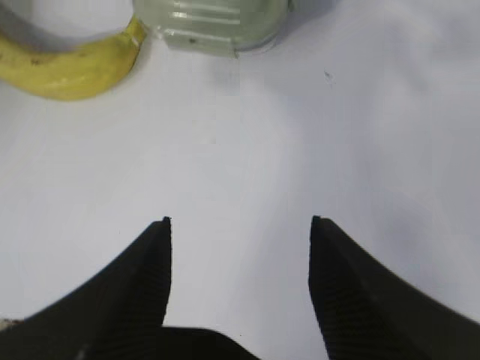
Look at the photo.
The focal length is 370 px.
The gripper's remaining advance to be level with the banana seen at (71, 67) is 17.5 centimetres.
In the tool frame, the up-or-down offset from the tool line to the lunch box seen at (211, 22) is 6.0 centimetres up.
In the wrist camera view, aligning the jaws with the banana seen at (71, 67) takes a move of 11.6 centimetres left and 2.7 centimetres up.
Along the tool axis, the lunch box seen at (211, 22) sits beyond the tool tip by 14.3 centimetres.
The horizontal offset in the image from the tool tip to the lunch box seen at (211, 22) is 1.4 centimetres left.
